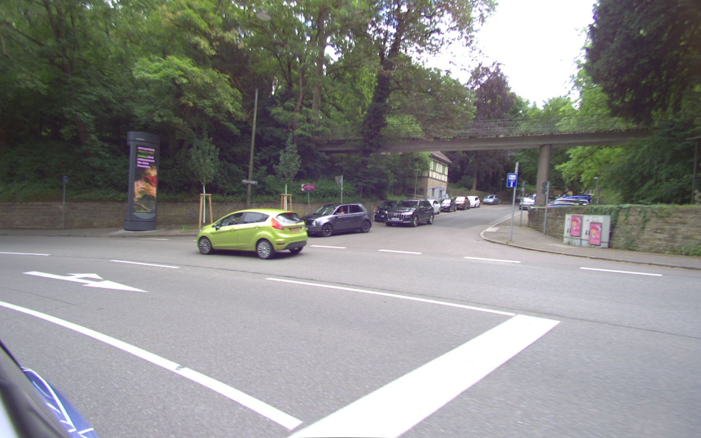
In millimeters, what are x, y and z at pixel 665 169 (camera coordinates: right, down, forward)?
(15212, -2202, 17269)

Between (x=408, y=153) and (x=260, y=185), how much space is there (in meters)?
18.1

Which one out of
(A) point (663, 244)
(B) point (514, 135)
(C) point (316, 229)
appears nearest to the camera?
(C) point (316, 229)

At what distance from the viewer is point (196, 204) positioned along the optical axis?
75.3 feet

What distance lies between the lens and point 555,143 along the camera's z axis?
29278 millimetres

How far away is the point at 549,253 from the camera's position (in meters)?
12.3

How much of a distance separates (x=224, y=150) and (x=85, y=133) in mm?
8151

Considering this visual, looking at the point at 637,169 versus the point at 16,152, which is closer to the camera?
the point at 637,169

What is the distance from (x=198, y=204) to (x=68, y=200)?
6.87 m

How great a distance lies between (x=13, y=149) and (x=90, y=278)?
2124 centimetres

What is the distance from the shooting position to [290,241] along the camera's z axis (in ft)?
33.1

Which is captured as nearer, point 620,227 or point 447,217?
point 620,227

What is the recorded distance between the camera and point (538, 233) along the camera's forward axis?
21.1 m

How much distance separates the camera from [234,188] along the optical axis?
2439 centimetres

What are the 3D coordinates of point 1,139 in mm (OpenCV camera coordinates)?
(-22571, -4993, 23947)

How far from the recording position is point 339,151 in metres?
33.1

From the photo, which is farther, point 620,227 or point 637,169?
point 637,169

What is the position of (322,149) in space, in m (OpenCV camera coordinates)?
(-2.11, -6.10, 33.28)

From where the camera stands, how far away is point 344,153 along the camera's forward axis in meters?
34.2

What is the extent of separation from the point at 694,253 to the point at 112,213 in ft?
87.6

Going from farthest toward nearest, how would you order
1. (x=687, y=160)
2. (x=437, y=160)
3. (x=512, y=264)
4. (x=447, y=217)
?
(x=437, y=160) → (x=447, y=217) → (x=687, y=160) → (x=512, y=264)

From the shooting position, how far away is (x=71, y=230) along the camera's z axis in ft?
66.2

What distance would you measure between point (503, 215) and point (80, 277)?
37782 mm
